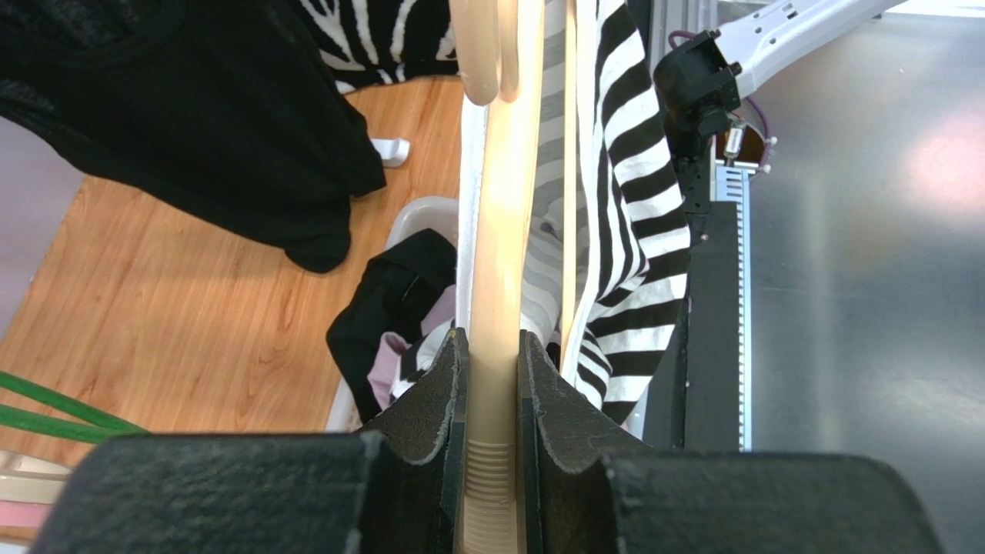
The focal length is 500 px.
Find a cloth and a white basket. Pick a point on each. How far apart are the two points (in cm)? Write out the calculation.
Cloth: pixel (409, 275), depth ≈ 47.3 cm
White basket: pixel (429, 212), depth ≈ 51.1 cm
Gap across the image ≈ 6.6 cm
Depth gap = 51.1 − 47.3 = 3.8 cm
Distance = √(gap across the image² + depth gap²) = √(6.6² + 3.8²) = 7.6 cm
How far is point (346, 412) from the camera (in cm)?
44.8
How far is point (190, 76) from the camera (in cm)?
40.7
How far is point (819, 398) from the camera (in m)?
0.519
